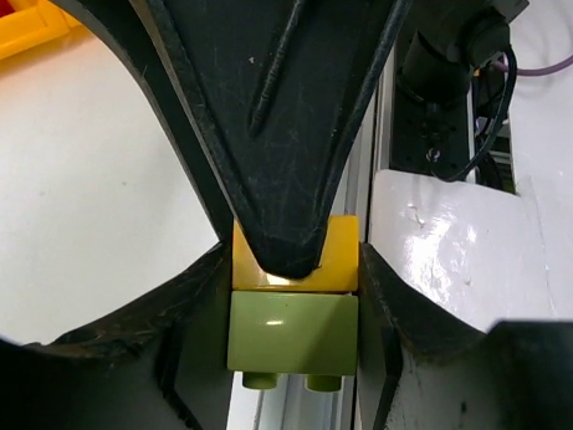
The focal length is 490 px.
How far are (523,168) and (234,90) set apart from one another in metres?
0.396

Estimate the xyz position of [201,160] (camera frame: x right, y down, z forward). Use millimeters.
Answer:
(-26, -17, 152)

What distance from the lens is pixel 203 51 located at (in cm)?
11.1

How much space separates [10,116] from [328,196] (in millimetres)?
398

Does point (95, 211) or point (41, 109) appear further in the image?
point (41, 109)

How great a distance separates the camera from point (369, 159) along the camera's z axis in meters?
0.434

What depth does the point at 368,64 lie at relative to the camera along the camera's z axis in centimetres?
11.6

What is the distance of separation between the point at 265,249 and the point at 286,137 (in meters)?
0.027

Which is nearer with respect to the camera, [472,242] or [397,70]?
[472,242]

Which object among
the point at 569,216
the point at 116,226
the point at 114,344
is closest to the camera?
the point at 114,344

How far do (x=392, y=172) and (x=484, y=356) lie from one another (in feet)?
1.264

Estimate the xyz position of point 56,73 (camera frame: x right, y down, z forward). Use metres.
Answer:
(-0.206, -0.127, 0.445)

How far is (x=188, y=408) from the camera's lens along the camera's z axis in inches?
3.55

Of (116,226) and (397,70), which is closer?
(116,226)

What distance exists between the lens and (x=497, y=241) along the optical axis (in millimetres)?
396

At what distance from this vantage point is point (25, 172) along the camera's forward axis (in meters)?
0.402

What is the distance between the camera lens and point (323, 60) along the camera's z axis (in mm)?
118

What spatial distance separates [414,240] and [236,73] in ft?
0.996

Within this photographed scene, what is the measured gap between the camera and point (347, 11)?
4.71 inches

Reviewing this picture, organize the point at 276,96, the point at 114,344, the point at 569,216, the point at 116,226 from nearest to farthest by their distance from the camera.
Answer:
the point at 114,344, the point at 276,96, the point at 116,226, the point at 569,216

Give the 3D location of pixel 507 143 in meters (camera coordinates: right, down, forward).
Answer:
(0.210, -0.068, 0.448)

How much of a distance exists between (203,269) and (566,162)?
43.3cm

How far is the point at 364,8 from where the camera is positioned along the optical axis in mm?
120
